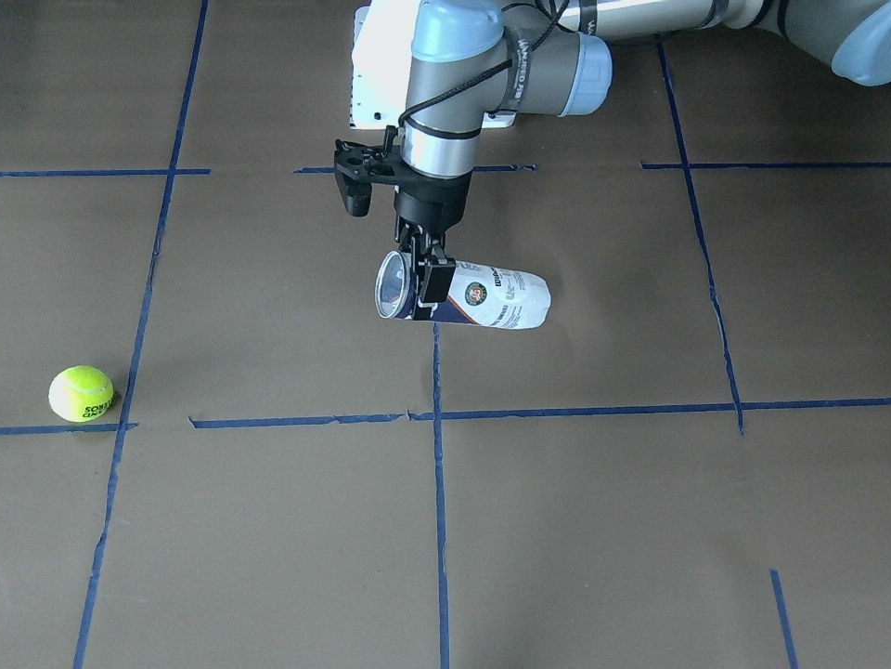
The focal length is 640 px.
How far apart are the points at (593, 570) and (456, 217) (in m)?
0.441
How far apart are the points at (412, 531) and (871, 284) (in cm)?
75.6
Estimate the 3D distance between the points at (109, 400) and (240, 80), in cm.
56.7
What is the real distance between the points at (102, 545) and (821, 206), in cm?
110.7
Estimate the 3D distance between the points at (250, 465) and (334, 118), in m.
0.560
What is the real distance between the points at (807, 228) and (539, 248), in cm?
41.5
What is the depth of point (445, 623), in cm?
73.3
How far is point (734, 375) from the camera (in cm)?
88.0
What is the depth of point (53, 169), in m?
0.964
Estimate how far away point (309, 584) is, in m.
0.748
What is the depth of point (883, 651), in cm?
74.3
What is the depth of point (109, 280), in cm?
89.2
